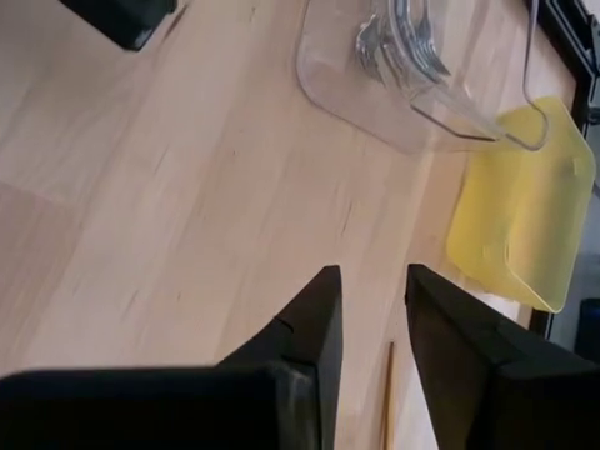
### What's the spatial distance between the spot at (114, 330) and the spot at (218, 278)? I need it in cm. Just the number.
6.3

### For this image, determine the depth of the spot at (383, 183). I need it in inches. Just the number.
13.1

